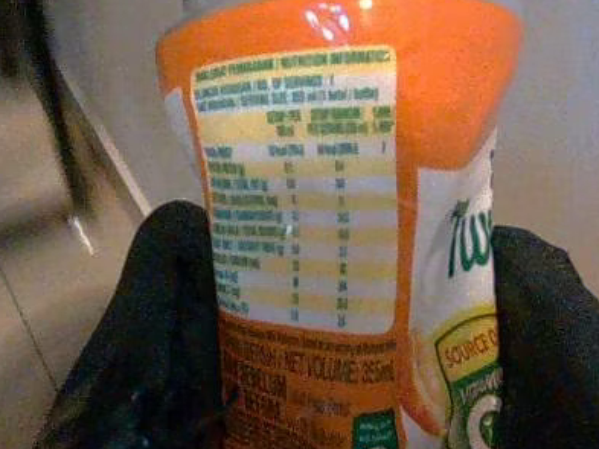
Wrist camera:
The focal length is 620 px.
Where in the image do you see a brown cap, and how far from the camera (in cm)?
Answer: I can't tell, because I don't see any brown cap.
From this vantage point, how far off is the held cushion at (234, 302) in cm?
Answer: No held cushion in view, so I can't say.
Locate the plastic bottle and estimate the distance from the camera (cm).
Answer: (345, 245), 6.6 centimetres
Where along the depth axis is the spot at (453, 291), counting from the camera in cm?
Answer: 7.0 centimetres
